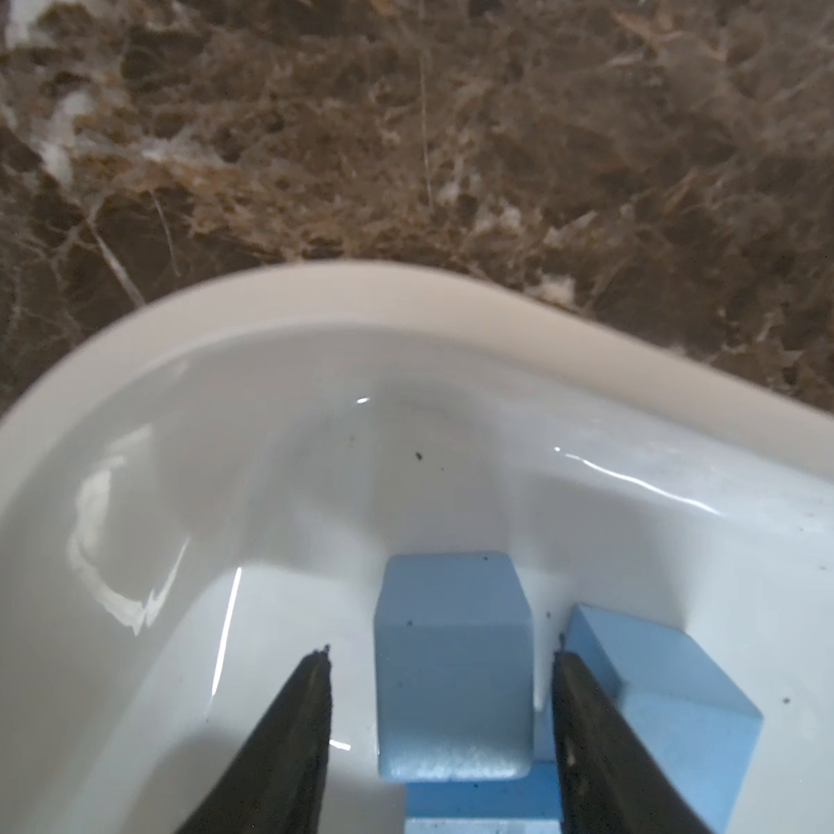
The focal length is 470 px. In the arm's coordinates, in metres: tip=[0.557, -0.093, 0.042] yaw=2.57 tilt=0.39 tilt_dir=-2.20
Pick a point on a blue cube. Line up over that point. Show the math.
Blue cube: pixel (697, 722)
Going straight down, the gripper lands at: (441, 679)
Error right in the image ≈ 0.048 m
Error up in the image ≈ -0.002 m
Image right, in the arm's axes = (cos(yaw), sin(yaw)) = (cos(2.57), sin(2.57)) = (-0.841, 0.541)
Image up, in the arm's axes = (-sin(yaw), cos(yaw)) = (-0.541, -0.841)
Move = error right × image right + error up × image up = 0.048 × (-0.841, 0.541) + (-0.002) × (-0.541, -0.841) = (-0.039, 0.028) m
Goal = tip + move = (0.557, -0.093) + (-0.039, 0.028) = (0.518, -0.065) m
Distance to move = √((-0.039)² + 0.028²) = 0.048 m
Lined up to begin with (within 0.02 m)? 0.048 ≥ 0.02, so no
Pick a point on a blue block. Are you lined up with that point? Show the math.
Blue block: pixel (452, 609)
Going straight down, the gripper lands at: (441, 679)
Error right in the image ≈ 0.002 m
Error up in the image ≈ 0.017 m
Image right, in the arm's axes = (cos(yaw), sin(yaw)) = (cos(2.57), sin(2.57)) = (-0.841, 0.541)
Image up, in the arm's axes = (-sin(yaw), cos(yaw)) = (-0.541, -0.841)
Move = error right × image right + error up × image up = 0.002 × (-0.841, 0.541) + 0.017 × (-0.541, -0.841) = (-0.011, -0.013) m
Goal = tip + move = (0.557, -0.093) + (-0.011, -0.013) = (0.546, -0.106) m
Distance to move = √((-0.011)² + (-0.013)²) = 0.017 m
Lined up (within 0.02 m)? 0.017 < 0.02, so yes
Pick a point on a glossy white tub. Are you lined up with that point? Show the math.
Glossy white tub: pixel (322, 418)
Going straight down, the gripper lands at: (441, 679)
Error right in the image ≈ -0.027 m
Error up in the image ≈ 0.049 m
Image right, in the arm's axes = (cos(yaw), sin(yaw)) = (cos(2.57), sin(2.57)) = (-0.841, 0.541)
Image up, in the arm's axes = (-sin(yaw), cos(yaw)) = (-0.541, -0.841)
Move = error right × image right + error up × image up = -0.027 × (-0.841, 0.541) + 0.049 × (-0.541, -0.841) = (-0.004, -0.056) m
Goal = tip + move = (0.557, -0.093) + (-0.004, -0.056) = (0.553, -0.149) m
Distance to move = √((-0.004)² + (-0.056)²) = 0.056 m
Lined up (within 0.02 m)? 0.056 ≥ 0.02, so no
